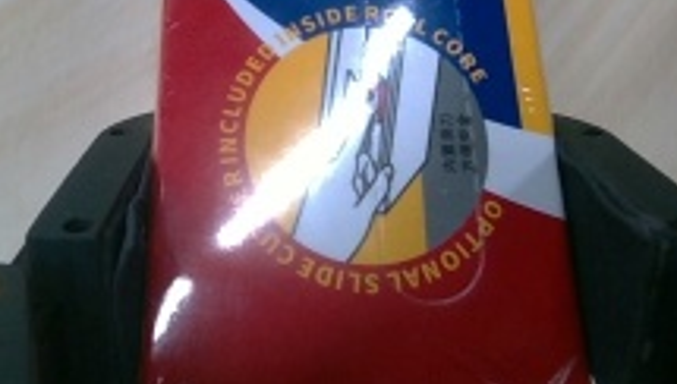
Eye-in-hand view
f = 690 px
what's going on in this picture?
a shiny red package with blue, white and yellow parts sits between two dark gripper jaws, with a pale wood-look surface behind it.
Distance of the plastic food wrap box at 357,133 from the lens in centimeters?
About 8.3 cm
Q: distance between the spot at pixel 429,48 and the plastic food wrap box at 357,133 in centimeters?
About 1.4 cm
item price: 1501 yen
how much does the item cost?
it costs 1501 yen.
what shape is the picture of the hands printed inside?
it's printed inside a circle.
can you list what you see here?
there's a shiny, mostly red package, two dark gripper jaws and a pale wood-look surface.
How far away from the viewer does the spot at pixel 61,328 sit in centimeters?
About 7.0 cm
